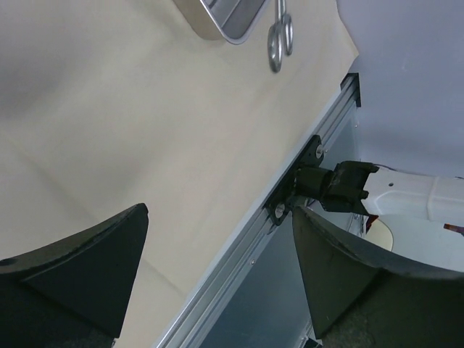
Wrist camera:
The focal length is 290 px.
Distance, please: fingertips to the instrument.
Answer:
363 mm
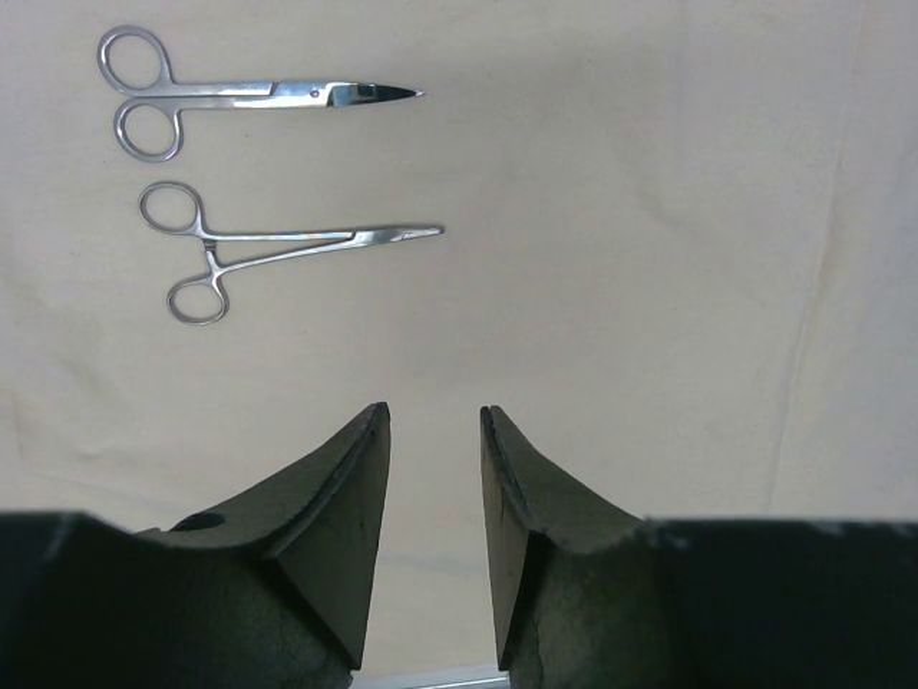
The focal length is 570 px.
Distance, please: fingertips to the instrument at column 169, row 96.
Answer:
198 mm
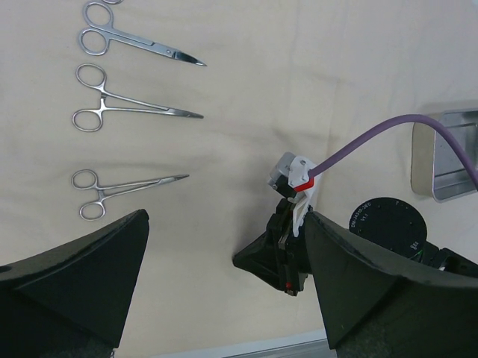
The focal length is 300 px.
Distance, please: fingertips to the instrument at column 158, row 182.
Answer:
217 mm
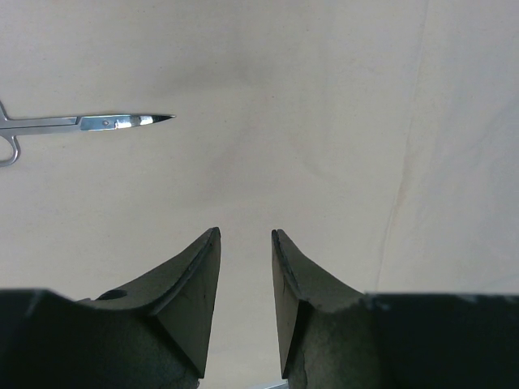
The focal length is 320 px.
Distance, please: fingertips to the instrument.
Answer:
138 mm
